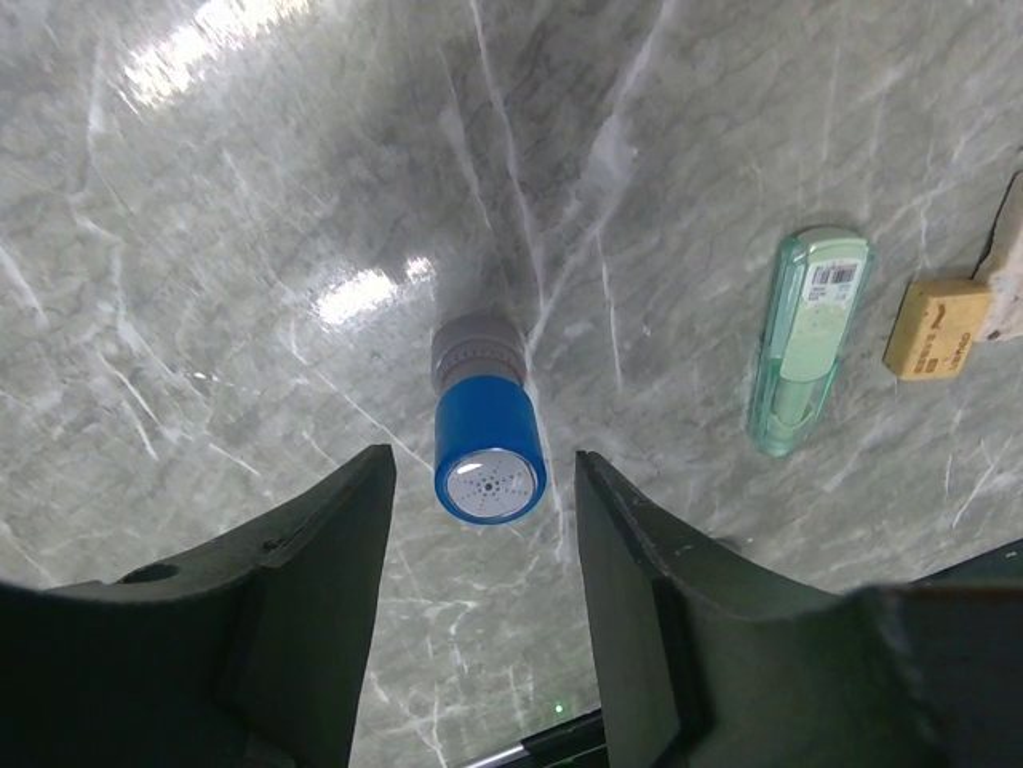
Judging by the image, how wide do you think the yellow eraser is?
2.5 cm
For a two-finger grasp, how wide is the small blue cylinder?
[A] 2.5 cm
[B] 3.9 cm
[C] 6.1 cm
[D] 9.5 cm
[A]
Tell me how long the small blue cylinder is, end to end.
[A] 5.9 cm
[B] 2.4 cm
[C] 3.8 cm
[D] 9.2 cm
[C]
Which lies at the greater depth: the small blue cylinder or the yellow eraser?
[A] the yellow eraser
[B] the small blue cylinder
[A]
